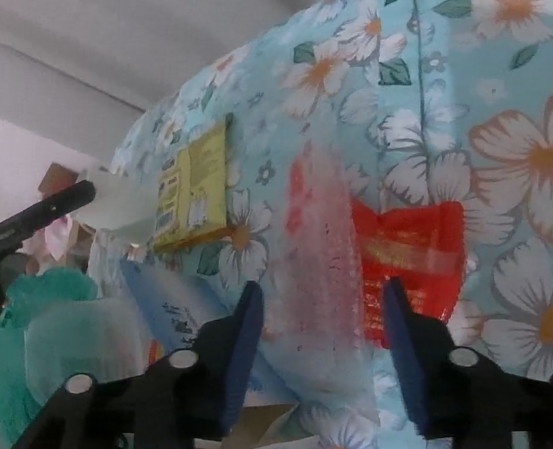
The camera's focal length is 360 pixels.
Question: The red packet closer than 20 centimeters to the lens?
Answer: Yes

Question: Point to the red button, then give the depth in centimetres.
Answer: The camera can't see the red button from here.

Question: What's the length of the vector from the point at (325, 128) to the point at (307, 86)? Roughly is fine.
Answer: Approximately 4 centimeters.

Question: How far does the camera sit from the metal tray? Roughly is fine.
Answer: This image doesn't seem to have a metal tray in it.

